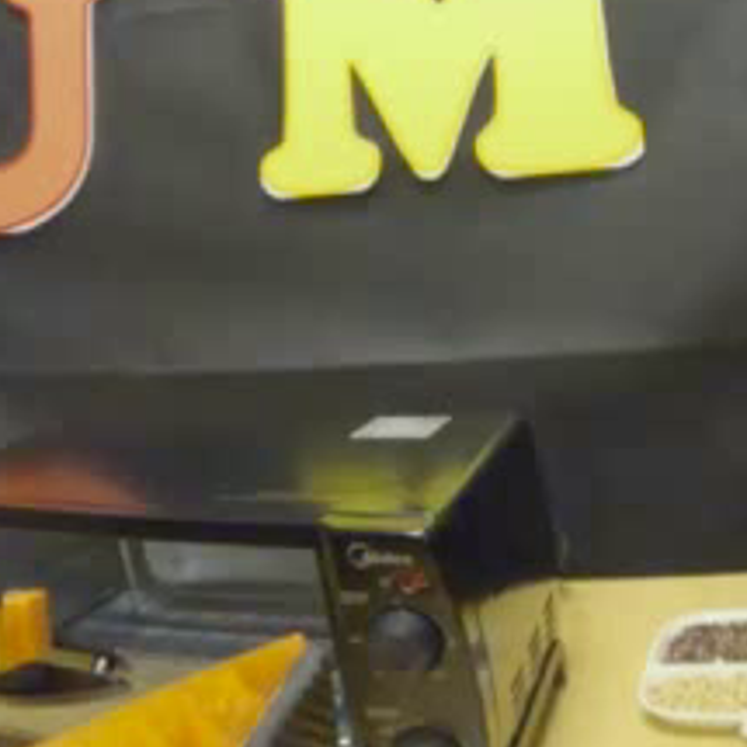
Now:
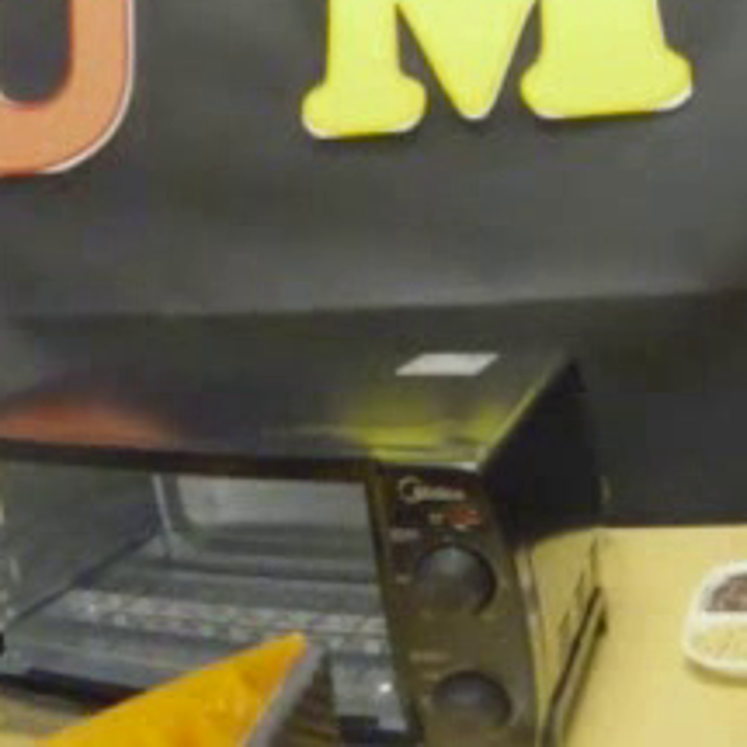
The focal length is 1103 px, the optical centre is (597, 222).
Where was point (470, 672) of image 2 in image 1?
[424, 727]
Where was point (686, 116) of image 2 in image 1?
[639, 173]
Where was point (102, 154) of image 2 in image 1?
[64, 214]
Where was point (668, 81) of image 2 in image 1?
[621, 139]
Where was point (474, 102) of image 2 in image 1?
[429, 162]
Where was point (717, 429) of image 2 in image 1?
[675, 479]
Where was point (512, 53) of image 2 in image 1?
[466, 113]
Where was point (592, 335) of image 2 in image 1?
[547, 393]
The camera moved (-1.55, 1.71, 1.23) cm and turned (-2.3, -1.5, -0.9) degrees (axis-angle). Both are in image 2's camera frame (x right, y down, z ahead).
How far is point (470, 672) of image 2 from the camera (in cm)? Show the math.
In image 1: (424, 727)
Lens distortion: too large to triangulate
Estimated depth ~ 48.7 cm
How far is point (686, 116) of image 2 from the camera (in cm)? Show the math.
In image 1: (639, 173)
Lens distortion: too large to triangulate
Estimated depth ~ 95.5 cm
